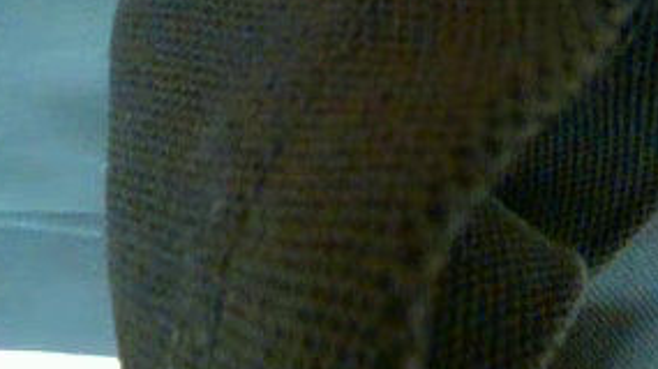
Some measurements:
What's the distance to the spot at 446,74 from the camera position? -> 53mm
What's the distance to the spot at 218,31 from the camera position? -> 69mm
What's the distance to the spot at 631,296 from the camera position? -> 145mm
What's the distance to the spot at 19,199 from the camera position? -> 188mm
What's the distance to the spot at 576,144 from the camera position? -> 71mm
